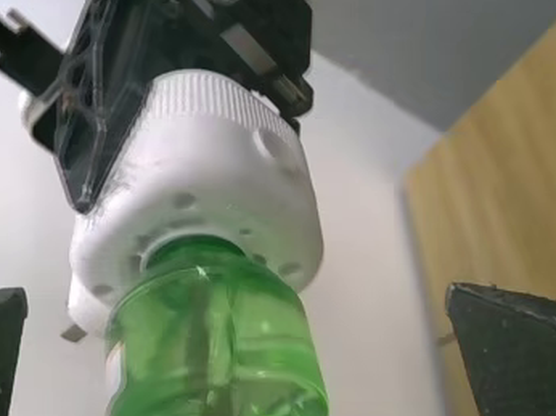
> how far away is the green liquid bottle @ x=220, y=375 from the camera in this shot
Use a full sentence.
Along the camera's viewing axis, the green liquid bottle @ x=220, y=375 is 0.104 metres out.
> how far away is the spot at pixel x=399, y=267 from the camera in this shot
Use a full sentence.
Along the camera's viewing axis, the spot at pixel x=399, y=267 is 0.576 metres out.
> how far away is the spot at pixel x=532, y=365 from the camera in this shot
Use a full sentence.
Along the camera's viewing axis, the spot at pixel x=532, y=365 is 0.084 metres out.
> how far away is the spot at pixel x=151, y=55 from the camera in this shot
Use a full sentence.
Along the camera's viewing axis, the spot at pixel x=151, y=55 is 0.152 metres out.
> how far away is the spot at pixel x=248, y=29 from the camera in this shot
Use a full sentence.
Along the camera's viewing axis, the spot at pixel x=248, y=29 is 0.169 metres out.
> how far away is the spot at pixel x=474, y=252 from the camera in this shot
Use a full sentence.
Along the camera's viewing axis, the spot at pixel x=474, y=252 is 0.487 metres out.
